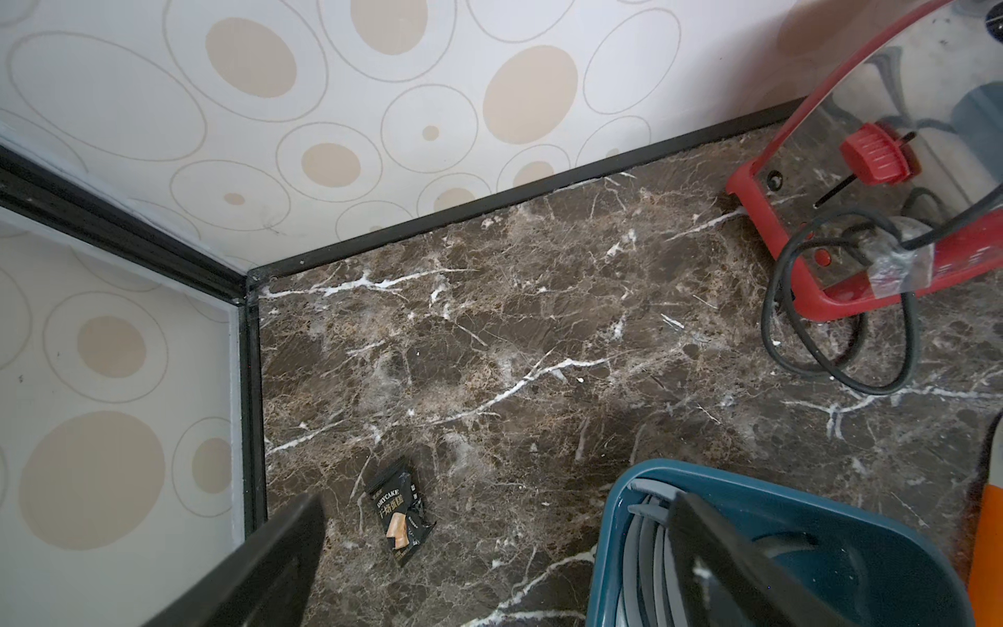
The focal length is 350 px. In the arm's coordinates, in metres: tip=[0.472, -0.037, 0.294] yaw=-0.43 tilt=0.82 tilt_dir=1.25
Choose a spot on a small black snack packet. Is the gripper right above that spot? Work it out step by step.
Small black snack packet: at (398, 503)
Going straight down, the gripper lands at: (528, 463)
Gap right in the picture ≈ -0.126 m
Gap up in the picture ≈ -0.033 m
Picture right, in the arm's axes = (cos(yaw), sin(yaw)) = (cos(-0.43), sin(-0.43)) = (0.909, -0.417)
Picture up, in the arm's axes = (-sin(yaw), cos(yaw)) = (0.417, 0.909)
Move = gap right · picture right + gap up · picture up = -0.126 · (0.909, -0.417) + (-0.033) · (0.417, 0.909) = (-0.128, 0.023) m
Goal = tip + move = (0.472, -0.037) + (-0.128, 0.023) = (0.344, -0.014) m
Length of the move = √((-0.128)² + 0.023²) = 0.130 m
Lined up (within 0.02 m)? 0.130 ≥ 0.02, so no
